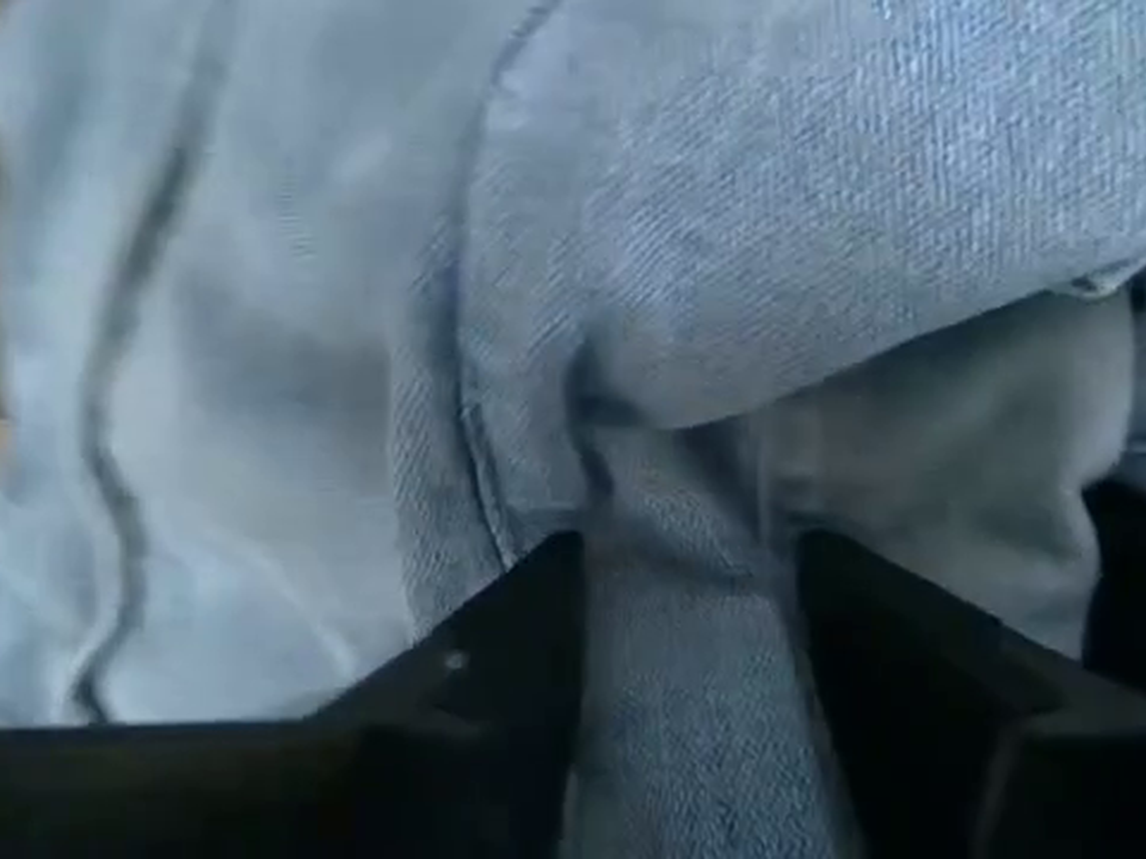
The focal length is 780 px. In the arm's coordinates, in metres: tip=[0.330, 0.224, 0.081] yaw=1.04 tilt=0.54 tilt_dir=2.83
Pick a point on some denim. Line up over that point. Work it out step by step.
Denim: at (681, 516)
Going straight down, the gripper lands at: (714, 560)
Offset right in the picture ≈ -0.004 m
Offset up in the picture ≈ 0.006 m
Picture right, in the arm's axes = (cos(yaw), sin(yaw)) = (cos(1.04), sin(1.04)) = (0.506, 0.862)
Picture up, in the arm's axes = (-sin(yaw), cos(yaw)) = (-0.862, 0.506)
Move = offset right × picture right + offset up × picture up = -0.004 × (0.506, 0.862) + 0.006 × (-0.862, 0.506) = (-0.007, 0.000) m
Target = tip + move = (0.330, 0.224) + (-0.007, 0.000) = (0.323, 0.224) m
Length of the move = √((-0.007)² + 0.000²) = 0.007 m
Already lined up (within 0.02 m)? 0.007 < 0.02, so yes
